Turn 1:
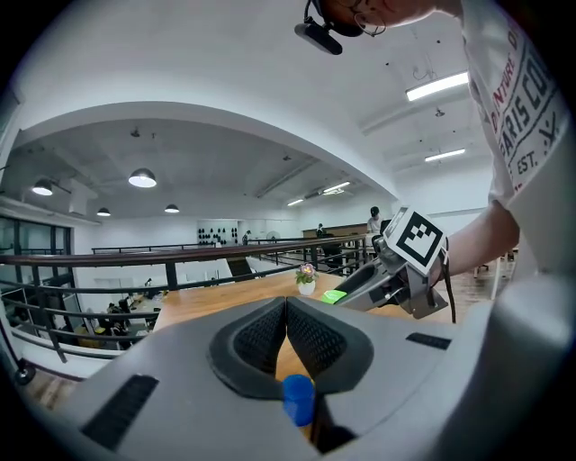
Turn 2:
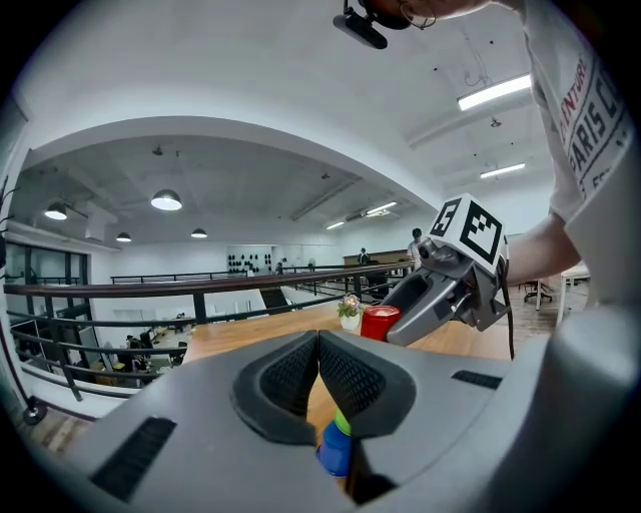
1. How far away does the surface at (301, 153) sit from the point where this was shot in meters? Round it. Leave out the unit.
1.3
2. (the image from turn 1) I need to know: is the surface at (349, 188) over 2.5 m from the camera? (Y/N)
Y
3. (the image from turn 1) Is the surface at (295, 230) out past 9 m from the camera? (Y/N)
N
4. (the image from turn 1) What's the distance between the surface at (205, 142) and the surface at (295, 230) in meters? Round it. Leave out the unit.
4.3
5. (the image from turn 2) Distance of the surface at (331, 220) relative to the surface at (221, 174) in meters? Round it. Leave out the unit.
4.0
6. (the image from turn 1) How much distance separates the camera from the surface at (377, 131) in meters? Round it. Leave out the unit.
2.4
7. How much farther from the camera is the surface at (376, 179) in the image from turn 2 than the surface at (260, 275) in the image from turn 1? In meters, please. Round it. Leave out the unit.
0.7
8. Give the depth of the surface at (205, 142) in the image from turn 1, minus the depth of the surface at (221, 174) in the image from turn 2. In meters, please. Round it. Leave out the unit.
-0.4
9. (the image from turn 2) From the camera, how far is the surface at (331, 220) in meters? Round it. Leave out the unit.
5.8
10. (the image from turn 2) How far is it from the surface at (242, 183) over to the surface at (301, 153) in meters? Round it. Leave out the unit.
3.0
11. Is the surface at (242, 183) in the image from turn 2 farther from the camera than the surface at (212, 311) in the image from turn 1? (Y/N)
Y
